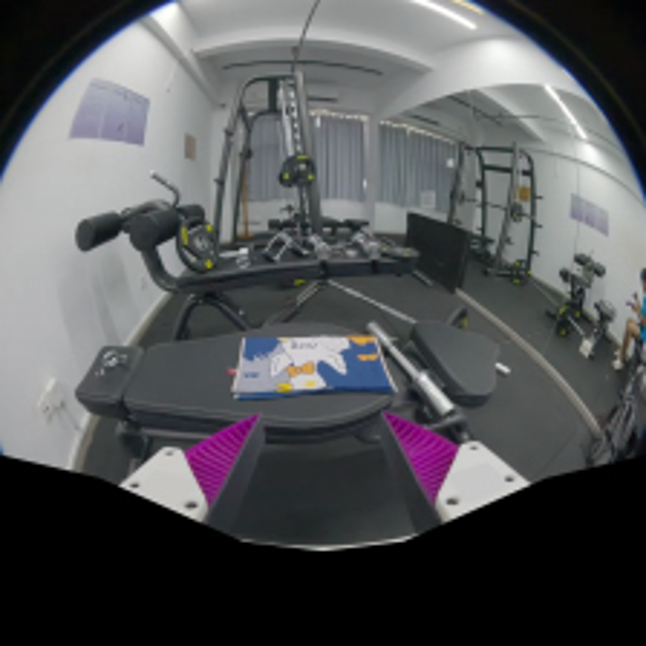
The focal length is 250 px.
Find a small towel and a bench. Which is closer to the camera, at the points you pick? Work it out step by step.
Small towel: at (310, 361), depth ≈ 60.8 cm
Bench: at (252, 275), depth ≈ 102.5 cm
Comparison: 60.8 < 102.5
Answer: small towel
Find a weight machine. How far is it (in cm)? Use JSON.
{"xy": [295, 171], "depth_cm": 199.5}
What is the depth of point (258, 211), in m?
4.539
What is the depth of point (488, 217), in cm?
428.8
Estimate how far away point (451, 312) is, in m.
2.120
